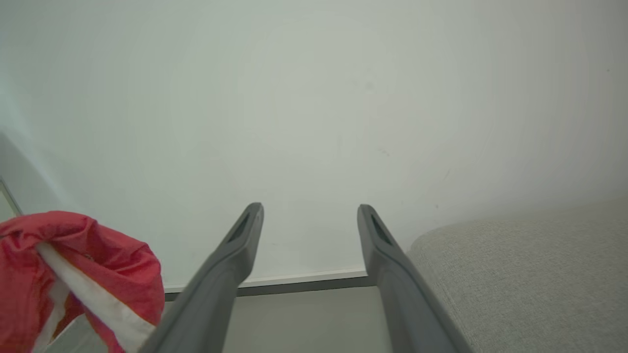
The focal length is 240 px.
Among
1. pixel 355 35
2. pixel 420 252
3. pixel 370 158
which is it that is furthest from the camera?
pixel 370 158

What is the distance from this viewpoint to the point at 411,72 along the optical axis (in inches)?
21.02

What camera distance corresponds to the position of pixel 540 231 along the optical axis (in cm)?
32.8

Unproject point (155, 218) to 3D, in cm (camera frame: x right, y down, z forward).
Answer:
(-50.3, 7.2, 75.5)

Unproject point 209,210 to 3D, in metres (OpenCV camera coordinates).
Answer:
(-0.313, 0.042, 0.724)

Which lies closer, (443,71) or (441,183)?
(443,71)

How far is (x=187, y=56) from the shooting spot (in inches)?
22.23

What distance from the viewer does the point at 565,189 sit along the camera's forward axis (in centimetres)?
59.7

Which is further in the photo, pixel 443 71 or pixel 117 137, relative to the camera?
pixel 117 137

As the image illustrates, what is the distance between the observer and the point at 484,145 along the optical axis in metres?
0.579

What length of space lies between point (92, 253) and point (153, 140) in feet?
1.763

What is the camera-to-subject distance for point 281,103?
0.588 meters

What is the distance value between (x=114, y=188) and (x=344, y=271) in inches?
30.11

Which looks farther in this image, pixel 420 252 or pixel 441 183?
pixel 441 183

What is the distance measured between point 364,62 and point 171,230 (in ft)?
2.438

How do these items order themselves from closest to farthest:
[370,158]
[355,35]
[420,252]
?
1. [420,252]
2. [355,35]
3. [370,158]

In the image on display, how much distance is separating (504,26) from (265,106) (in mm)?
553

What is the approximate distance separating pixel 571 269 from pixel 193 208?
0.813m

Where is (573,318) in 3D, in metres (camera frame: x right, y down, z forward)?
(0.252, 0.119, 0.214)

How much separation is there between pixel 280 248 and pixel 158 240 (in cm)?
41.3

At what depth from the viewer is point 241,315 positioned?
77.6 centimetres

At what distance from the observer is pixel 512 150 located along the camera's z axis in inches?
22.68

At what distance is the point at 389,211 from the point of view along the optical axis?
0.673 meters
